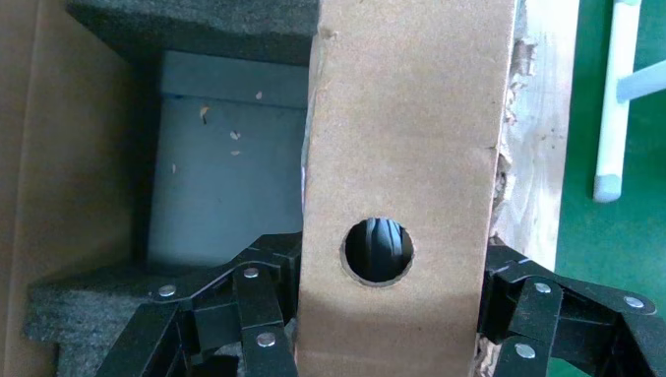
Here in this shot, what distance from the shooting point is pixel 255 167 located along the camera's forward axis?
0.434 meters

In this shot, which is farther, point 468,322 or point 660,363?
point 468,322

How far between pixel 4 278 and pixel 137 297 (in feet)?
0.286

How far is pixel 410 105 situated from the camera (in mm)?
113

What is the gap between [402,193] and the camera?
4.51 inches

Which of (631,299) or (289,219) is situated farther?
(289,219)

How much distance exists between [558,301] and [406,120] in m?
0.058

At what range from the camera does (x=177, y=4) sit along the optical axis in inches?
12.98

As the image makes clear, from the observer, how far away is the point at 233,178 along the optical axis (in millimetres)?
434

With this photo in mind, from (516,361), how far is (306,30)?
0.992ft

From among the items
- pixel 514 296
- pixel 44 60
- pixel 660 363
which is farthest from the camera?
pixel 44 60

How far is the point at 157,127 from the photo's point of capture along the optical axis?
0.439 m

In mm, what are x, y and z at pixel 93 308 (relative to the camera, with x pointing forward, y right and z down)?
(325, -182, 92)

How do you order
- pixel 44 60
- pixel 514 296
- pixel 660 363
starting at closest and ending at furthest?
1. pixel 660 363
2. pixel 514 296
3. pixel 44 60

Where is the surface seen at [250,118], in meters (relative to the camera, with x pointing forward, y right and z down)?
(0.431, -0.081, -0.069)

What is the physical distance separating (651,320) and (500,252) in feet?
0.141

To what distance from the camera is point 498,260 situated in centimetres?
12.5

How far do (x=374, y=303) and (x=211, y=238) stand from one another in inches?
13.60

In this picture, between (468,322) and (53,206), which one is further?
(53,206)

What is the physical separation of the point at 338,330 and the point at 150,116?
15.30 inches

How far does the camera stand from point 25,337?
0.323 metres

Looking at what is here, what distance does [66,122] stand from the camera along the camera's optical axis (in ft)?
1.150

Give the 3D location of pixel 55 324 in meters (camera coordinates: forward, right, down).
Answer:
(0.322, -0.209, 0.103)
